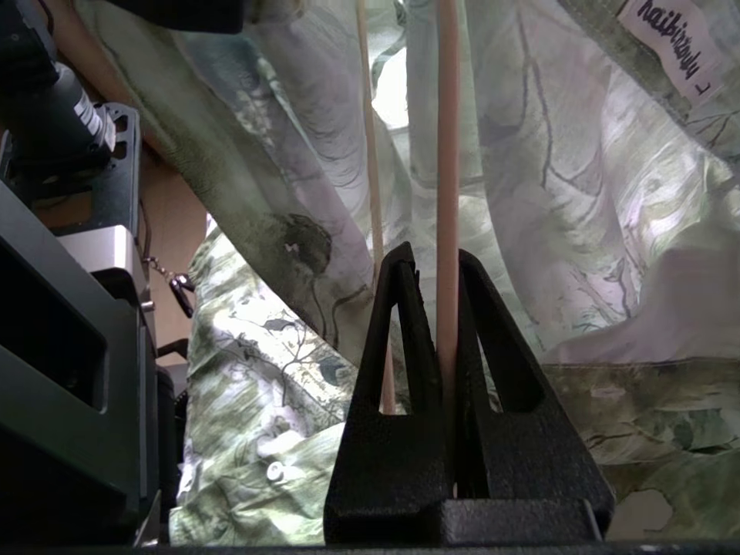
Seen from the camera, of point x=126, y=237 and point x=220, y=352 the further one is point x=126, y=237.
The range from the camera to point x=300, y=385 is 14.2 inches.
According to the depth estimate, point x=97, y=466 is 13.2 inches from the camera.
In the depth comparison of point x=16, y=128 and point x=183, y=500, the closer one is point x=183, y=500.
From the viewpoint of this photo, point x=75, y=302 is 14.3 inches away.
